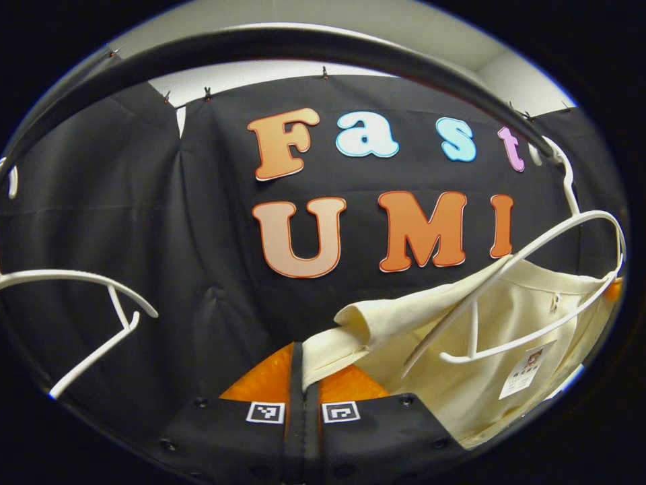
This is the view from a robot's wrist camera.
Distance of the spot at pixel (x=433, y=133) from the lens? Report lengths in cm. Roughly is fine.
69cm

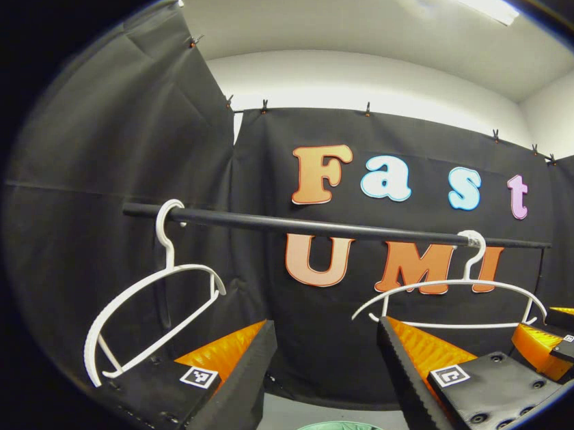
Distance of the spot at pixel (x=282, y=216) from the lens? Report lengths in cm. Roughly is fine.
105cm

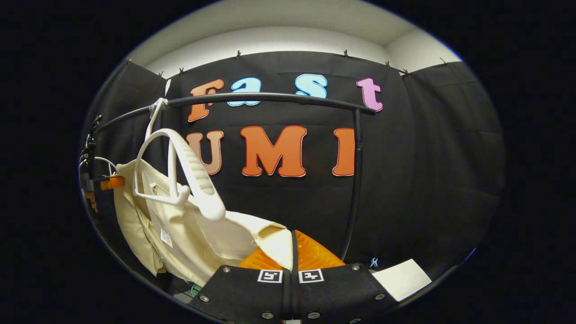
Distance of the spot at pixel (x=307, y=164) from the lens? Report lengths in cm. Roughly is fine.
79cm

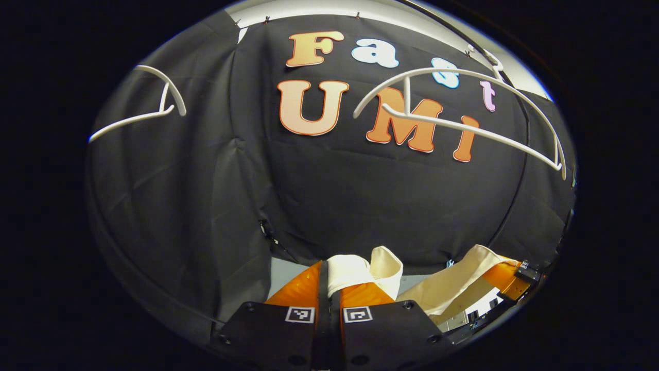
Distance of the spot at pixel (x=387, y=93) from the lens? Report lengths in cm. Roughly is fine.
60cm

